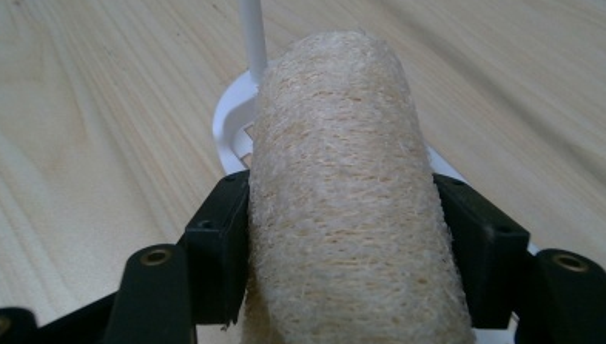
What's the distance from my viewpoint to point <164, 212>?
0.130 m
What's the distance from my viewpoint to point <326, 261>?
0.062 m
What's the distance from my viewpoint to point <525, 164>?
0.142 m
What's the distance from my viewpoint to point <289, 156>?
0.075 m
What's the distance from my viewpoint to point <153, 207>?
0.130 m
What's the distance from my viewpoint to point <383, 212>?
0.066 m
